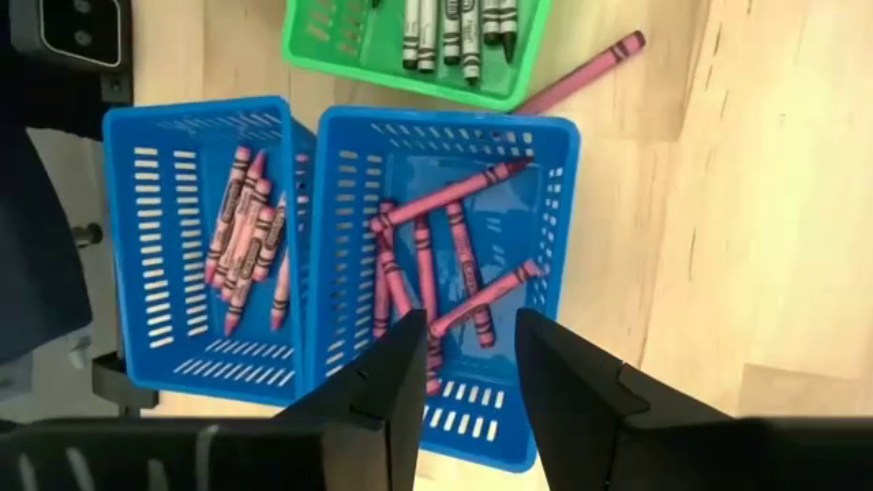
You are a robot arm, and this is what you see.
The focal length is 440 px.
Which of the magenta crayon @ (625, 48) or the red crayon @ (243, 154) leaves more empty space between itself and the top of the image? the red crayon
Poking the red crayon @ (243, 154) so it moves toward the image's vertical centre line: left or right side? left
Suppose a camera move to centre the magenta crayon @ (625, 48) is too small. Which side of centre will the magenta crayon @ (625, 48) still be on, right or left? right
If this image is rotated 90 degrees clockwise, would the red crayon @ (243, 154) end up below or above the gripper? above
